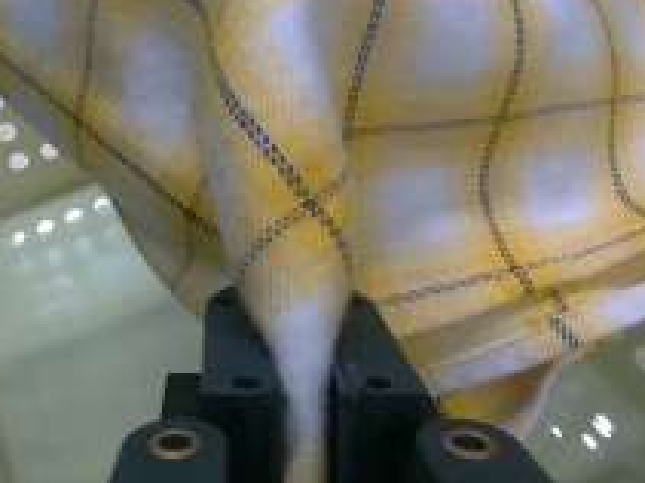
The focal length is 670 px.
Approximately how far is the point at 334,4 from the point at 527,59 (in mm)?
46

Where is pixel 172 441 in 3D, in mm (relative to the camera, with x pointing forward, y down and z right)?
(69, 22, -16)

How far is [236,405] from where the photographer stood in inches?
2.93

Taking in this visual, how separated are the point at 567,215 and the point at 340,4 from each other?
69mm

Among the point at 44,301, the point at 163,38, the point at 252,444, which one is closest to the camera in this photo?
the point at 252,444

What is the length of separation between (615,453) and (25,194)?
256 mm

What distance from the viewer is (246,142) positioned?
8.6cm

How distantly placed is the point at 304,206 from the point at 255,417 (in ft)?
0.091

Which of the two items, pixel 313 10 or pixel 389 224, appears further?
pixel 389 224

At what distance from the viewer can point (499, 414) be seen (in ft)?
0.435

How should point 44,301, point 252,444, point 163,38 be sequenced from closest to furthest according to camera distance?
point 252,444
point 163,38
point 44,301

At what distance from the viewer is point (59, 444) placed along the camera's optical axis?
21.4cm

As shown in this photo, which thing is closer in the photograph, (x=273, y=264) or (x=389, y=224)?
(x=273, y=264)

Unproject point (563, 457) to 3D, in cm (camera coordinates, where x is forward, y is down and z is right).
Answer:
(21.6, 6.8, 7.5)

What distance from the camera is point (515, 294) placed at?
12.6cm

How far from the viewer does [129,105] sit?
0.110 m

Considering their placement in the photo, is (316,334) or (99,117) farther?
(99,117)

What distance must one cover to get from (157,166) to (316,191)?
0.036 meters

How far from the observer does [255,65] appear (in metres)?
0.086

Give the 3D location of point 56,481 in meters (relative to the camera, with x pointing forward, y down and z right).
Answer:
(0.205, 0.079, -0.088)

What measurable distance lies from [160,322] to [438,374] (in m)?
0.158

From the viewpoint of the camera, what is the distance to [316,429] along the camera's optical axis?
83 millimetres

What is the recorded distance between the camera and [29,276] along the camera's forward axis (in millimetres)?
268
